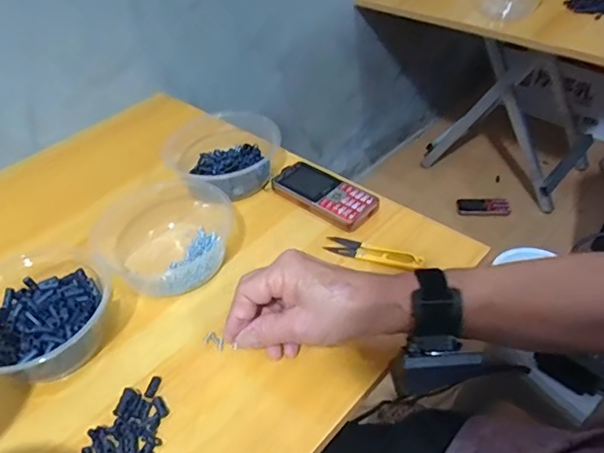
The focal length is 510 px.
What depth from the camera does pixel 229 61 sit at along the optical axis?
92.8cm

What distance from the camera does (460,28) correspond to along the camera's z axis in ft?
3.307

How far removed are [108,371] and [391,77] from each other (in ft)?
3.737

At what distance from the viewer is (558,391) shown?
0.636 metres

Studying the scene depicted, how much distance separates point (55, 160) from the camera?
0.749 meters

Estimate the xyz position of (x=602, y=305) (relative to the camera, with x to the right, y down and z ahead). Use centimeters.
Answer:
(21.0, 5.5, 35.5)

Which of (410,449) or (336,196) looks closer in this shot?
(410,449)

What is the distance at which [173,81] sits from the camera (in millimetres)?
863

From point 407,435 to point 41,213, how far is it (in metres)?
0.600

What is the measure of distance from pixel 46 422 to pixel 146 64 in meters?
0.574

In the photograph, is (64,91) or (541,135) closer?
(64,91)

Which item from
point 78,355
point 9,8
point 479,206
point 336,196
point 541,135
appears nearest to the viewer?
point 78,355

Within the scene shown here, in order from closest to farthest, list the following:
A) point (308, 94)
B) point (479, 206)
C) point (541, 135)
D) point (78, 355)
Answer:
point (78, 355)
point (308, 94)
point (479, 206)
point (541, 135)

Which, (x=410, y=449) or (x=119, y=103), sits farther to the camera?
(x=119, y=103)

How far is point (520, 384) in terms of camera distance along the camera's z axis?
0.654m

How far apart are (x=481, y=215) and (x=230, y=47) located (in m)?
0.766

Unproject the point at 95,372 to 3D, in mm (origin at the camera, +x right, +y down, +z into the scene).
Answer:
(-190, 135, 467)

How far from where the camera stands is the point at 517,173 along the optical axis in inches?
57.02

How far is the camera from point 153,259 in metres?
0.576

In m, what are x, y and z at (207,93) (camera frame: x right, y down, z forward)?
(-0.171, -0.240, 0.914)

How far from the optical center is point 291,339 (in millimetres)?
399

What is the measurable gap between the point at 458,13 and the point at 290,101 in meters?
0.386

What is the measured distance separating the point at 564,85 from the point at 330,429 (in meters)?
1.339
